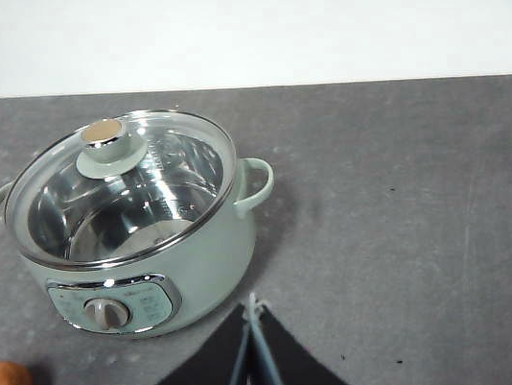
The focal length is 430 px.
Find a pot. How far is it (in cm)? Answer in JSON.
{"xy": [132, 264], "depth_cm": 36.5}
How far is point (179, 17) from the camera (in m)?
0.729
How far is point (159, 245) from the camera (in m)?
0.367
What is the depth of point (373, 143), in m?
0.634
